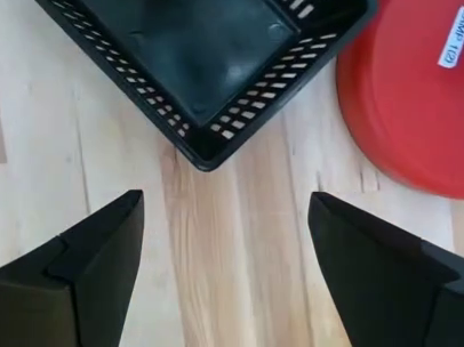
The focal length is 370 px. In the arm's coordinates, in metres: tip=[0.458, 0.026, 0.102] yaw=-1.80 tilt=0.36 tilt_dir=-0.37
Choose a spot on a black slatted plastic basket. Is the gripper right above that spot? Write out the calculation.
Black slatted plastic basket: at (210, 45)
Spot straight below the gripper: (201, 174)
Offset right in the image ~ 0.005 m
Offset up in the image ~ 0.076 m
Image right, in the arm's axes = (cos(yaw), sin(yaw)) = (cos(-1.80), sin(-1.80)) = (-0.227, -0.974)
Image up, in the arm's axes = (-sin(yaw), cos(yaw)) = (0.974, -0.227)
Move = offset right * image right + offset up * image up = 0.005 * (-0.227, -0.974) + 0.076 * (0.974, -0.227) = (0.073, -0.022) m
Goal = tip + move = (0.458, 0.026) + (0.073, -0.022) = (0.531, 0.004) m
Distance to move = sqrt(0.073**2 + (-0.022)**2) = 0.076 m
Lined up (within 0.02 m)? 0.076 >= 0.02, so no
